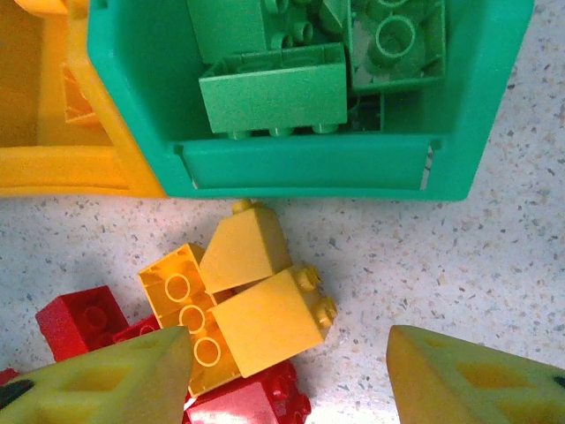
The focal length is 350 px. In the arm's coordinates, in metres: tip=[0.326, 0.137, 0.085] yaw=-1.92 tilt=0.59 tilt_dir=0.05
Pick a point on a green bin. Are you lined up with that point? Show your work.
Green bin: pixel (300, 168)
Spot straight below the gripper: (317, 310)
Gap right in the image: about -0.003 m
Gap up in the image: about 0.054 m
Image right, in the arm's axes = (cos(yaw), sin(yaw)) = (cos(-1.92), sin(-1.92)) = (-0.342, -0.940)
Image up, in the arm's axes = (-sin(yaw), cos(yaw)) = (0.940, -0.342)
Move = gap right * image right + gap up * image up = -0.003 * (-0.342, -0.940) + 0.054 * (0.940, -0.342) = (0.052, -0.016) m
New position = tip + move = (0.326, 0.137) + (0.052, -0.016) = (0.378, 0.121) m
Distance to move = sqrt(0.052^2 + (-0.016)^2) = 0.054 m
Lined up (within 0.02 m)? 0.054 >= 0.02, so no
